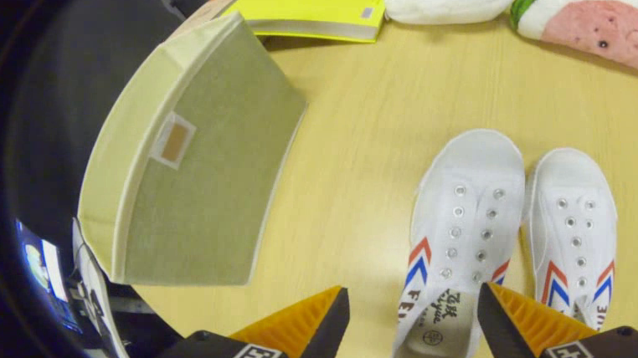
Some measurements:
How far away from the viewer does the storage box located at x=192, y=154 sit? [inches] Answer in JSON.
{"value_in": 8.3}
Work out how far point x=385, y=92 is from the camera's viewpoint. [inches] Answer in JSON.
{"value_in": 11.4}
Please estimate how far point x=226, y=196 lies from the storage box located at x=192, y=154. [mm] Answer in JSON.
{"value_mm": 61}
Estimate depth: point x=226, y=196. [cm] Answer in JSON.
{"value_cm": 25.1}
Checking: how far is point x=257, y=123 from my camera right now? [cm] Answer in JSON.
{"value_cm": 27.2}
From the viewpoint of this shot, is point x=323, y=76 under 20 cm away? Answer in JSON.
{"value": false}
